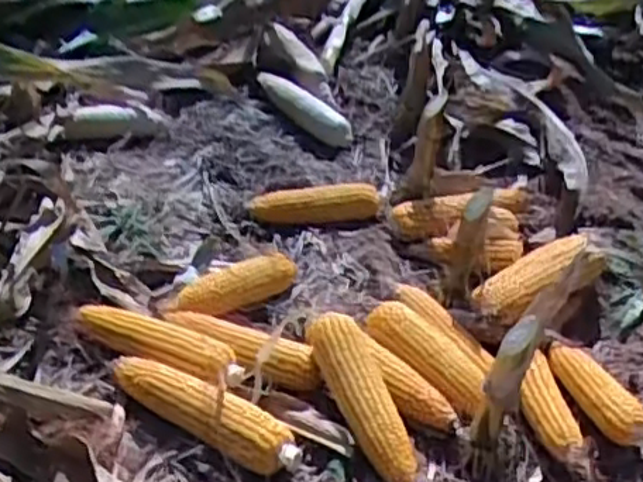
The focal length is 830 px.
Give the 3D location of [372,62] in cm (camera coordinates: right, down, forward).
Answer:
(10.5, -36.6, 170.2)

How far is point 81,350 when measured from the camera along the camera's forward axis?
1.03 m

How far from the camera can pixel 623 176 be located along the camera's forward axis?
1445mm

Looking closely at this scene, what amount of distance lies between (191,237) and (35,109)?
30.5 cm

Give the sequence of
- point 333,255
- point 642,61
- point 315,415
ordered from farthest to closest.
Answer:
1. point 642,61
2. point 333,255
3. point 315,415

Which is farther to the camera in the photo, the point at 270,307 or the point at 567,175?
the point at 567,175

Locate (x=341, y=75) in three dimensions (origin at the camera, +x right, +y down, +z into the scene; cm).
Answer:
(4.1, -33.4, 167.4)

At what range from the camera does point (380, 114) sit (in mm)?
1578

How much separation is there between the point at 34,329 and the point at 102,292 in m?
0.10

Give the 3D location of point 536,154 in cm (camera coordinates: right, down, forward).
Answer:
(37.9, -15.3, 146.2)

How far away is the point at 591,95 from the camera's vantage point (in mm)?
1681

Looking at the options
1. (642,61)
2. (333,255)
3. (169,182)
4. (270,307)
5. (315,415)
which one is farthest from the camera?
(642,61)

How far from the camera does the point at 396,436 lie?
897 millimetres

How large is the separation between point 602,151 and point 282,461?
2.980 feet

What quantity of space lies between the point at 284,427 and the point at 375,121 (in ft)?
2.60

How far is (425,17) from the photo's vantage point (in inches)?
77.21

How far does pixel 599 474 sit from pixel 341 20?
1.26 m

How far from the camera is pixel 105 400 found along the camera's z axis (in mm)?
958

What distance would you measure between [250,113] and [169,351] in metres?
0.69

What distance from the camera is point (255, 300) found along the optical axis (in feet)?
3.61

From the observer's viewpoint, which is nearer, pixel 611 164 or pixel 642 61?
pixel 611 164

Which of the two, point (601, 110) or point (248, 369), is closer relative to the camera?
point (248, 369)

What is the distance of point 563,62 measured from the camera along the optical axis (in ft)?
5.41
